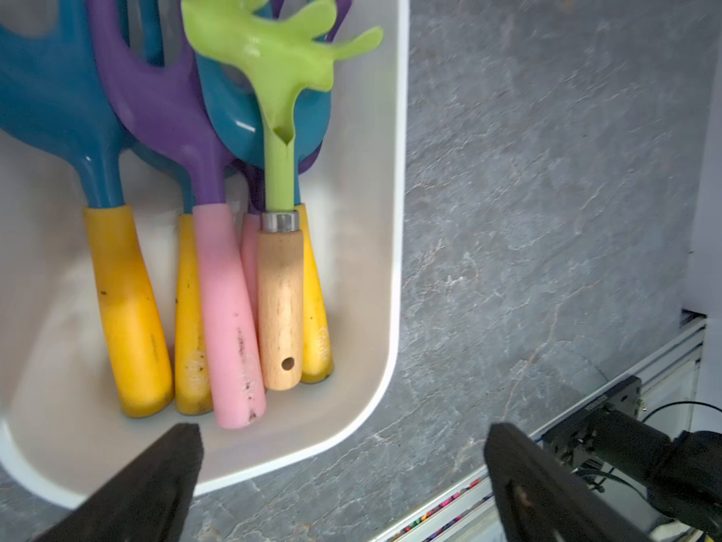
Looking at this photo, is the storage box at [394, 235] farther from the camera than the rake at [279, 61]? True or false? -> True
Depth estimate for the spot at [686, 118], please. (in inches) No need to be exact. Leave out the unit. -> 16
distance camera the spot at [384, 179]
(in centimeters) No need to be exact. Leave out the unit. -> 16
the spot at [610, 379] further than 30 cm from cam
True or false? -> True
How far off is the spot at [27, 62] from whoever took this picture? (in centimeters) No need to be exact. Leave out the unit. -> 9
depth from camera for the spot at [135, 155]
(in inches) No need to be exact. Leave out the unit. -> 6
